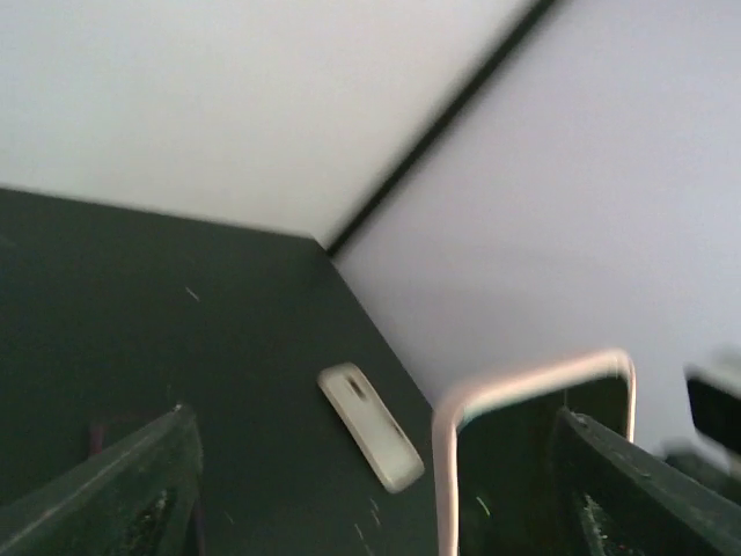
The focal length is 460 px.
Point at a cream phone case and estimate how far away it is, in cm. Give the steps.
Position in the image: (389, 452)
Opposite edges: (334, 367), (409, 483)
Apparent size = √((409 − 334)² + (483 − 367)²) = 138 px
Real size ≈ 16.9 cm
Distance = focal length × real size / apparent size = 460 × 16.9 / 138 = 56.3 cm
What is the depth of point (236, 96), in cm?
52.4
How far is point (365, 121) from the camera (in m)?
0.68
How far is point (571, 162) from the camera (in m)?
0.65
